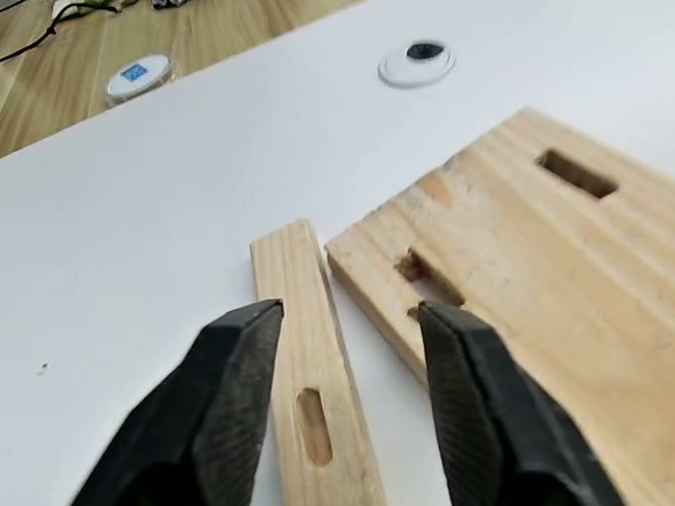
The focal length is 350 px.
Prompt: How far from the camera would you say the loose leg located at (313, 353) is?
Response: 151 millimeters.

Prompt: How far from the camera would you say the spot at pixel (508, 284) is?
Response: 142 millimeters.

Prompt: How far from the camera would you say the spot at pixel (518, 144) is?
Response: 186 millimeters.

Prompt: How far from the camera would you say the spot at pixel (311, 231) is?
Response: 195 millimeters.

Prompt: How far from the camera would you say the spot at pixel (456, 79) is?
Response: 262 millimeters.

Prompt: How far from the camera would you say the spot at pixel (263, 366) is?
Response: 81 millimeters.

